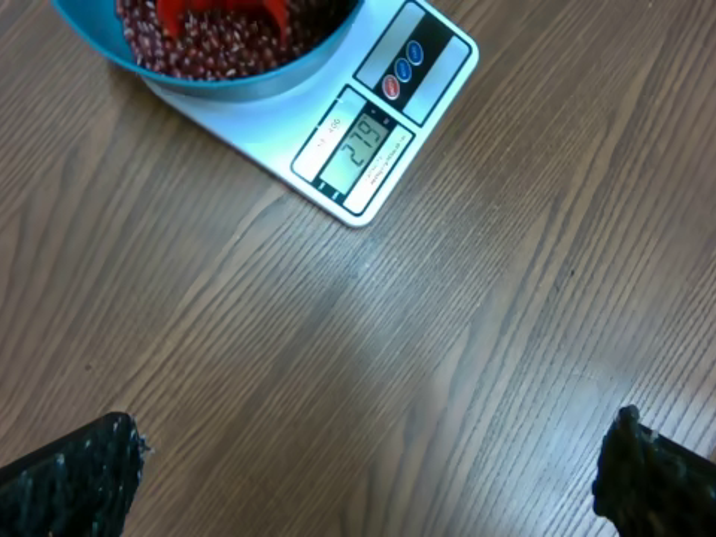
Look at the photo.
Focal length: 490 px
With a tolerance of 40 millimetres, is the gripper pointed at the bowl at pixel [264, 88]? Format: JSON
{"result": false}
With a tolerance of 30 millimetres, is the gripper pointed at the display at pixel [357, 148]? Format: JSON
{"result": true}
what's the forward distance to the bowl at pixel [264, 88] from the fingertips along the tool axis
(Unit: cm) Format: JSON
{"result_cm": 20}
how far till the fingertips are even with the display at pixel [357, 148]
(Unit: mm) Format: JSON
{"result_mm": 244}
